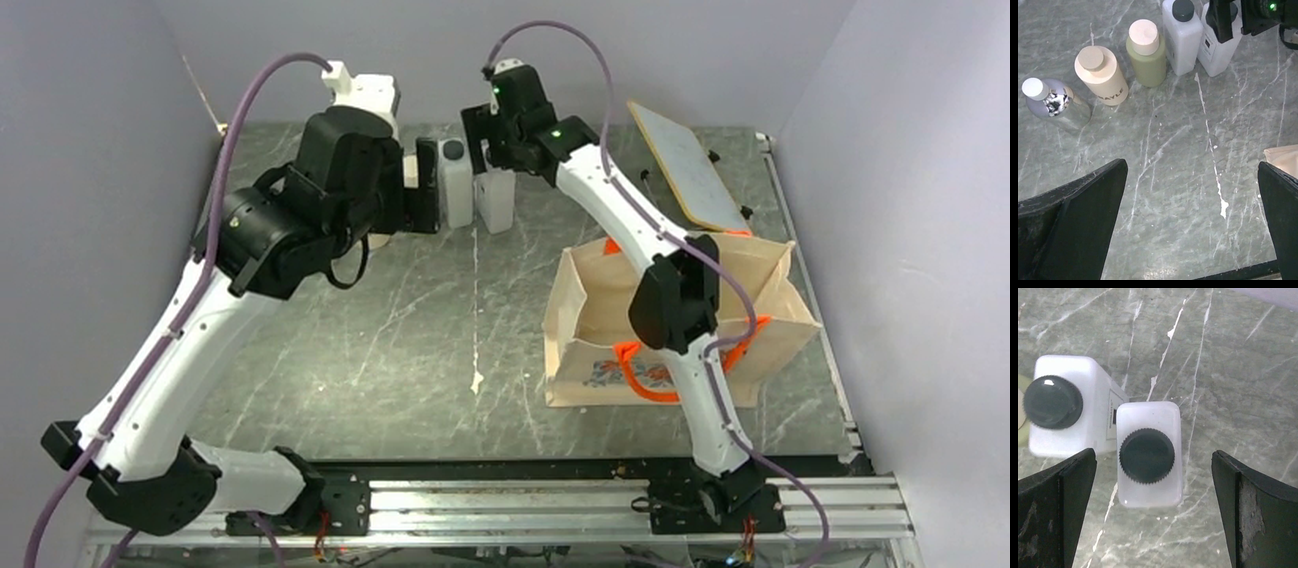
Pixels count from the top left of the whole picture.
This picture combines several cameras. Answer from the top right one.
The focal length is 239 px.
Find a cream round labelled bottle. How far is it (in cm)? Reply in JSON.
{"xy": [1100, 76], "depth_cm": 39.1}
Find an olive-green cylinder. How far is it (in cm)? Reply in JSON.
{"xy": [1146, 55], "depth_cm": 40.9}
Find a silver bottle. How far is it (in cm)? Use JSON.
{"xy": [1054, 103], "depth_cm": 38.4}
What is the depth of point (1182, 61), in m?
0.478
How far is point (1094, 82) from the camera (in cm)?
39.2
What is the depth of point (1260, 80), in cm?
56.2
